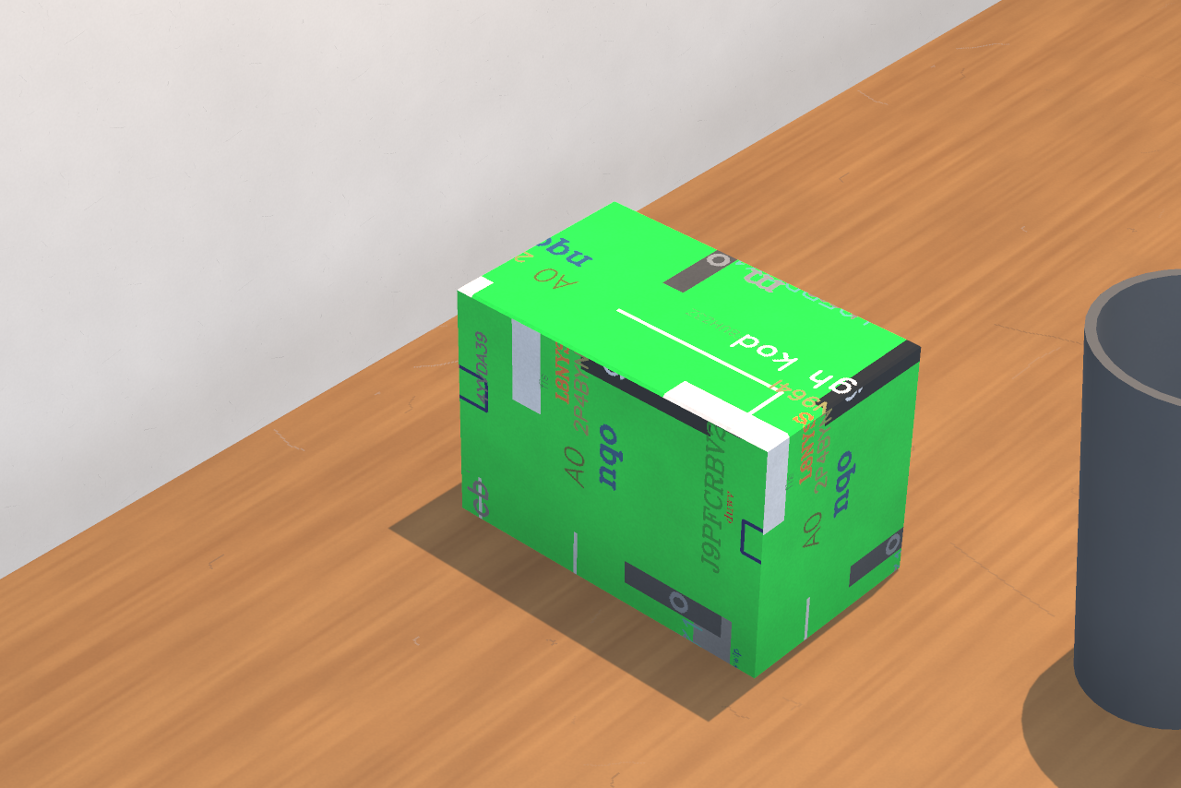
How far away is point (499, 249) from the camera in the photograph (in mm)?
940

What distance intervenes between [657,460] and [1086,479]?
0.116 meters

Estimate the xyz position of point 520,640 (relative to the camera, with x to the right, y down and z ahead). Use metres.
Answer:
(-0.020, 0.070, 0.744)

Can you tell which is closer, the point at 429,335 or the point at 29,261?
the point at 29,261

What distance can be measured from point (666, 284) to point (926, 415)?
12.8cm

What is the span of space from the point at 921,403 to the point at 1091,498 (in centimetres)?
15.7

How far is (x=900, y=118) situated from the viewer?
0.996 m

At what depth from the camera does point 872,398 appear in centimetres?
71.7

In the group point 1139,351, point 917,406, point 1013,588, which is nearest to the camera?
point 1139,351

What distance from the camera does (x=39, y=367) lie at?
2.587ft

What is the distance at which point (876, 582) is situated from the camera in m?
0.764

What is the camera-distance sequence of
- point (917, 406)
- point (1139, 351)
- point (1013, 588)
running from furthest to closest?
point (917, 406) > point (1013, 588) > point (1139, 351)

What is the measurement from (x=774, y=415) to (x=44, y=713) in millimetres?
216

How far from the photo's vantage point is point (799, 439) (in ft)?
2.281

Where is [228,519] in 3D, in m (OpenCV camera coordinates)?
(-0.109, 0.038, 0.789)

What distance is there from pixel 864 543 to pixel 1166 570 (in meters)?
0.099

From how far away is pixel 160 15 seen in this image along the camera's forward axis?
769 millimetres

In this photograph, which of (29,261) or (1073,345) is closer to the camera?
(29,261)

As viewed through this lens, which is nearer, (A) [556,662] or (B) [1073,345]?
(A) [556,662]

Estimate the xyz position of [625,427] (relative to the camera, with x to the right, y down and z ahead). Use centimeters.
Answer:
(1.0, 0.9, 72.2)

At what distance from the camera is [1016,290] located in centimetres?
89.8

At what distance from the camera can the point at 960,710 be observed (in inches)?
28.40

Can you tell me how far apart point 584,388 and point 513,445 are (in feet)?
0.142
